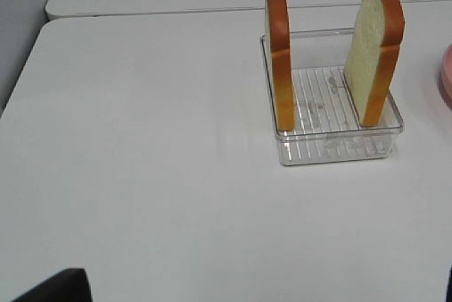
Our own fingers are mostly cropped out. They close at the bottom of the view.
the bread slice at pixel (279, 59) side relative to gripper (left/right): Right
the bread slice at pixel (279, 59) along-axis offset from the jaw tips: 14.1 in
